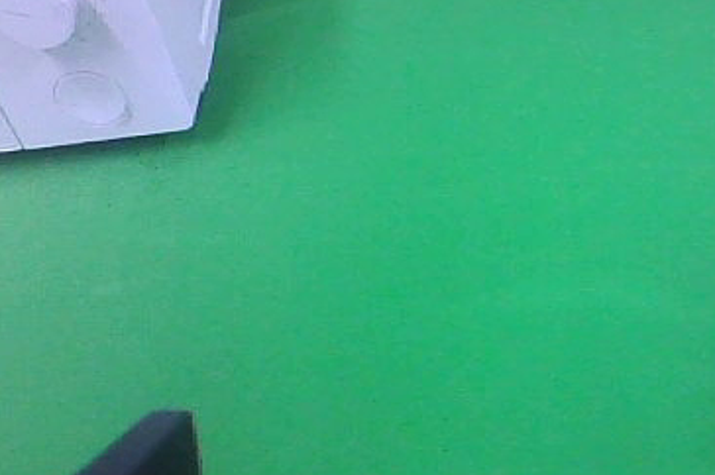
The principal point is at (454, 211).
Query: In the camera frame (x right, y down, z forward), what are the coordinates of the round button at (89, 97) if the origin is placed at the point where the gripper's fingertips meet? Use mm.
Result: (-187, -89, 384)
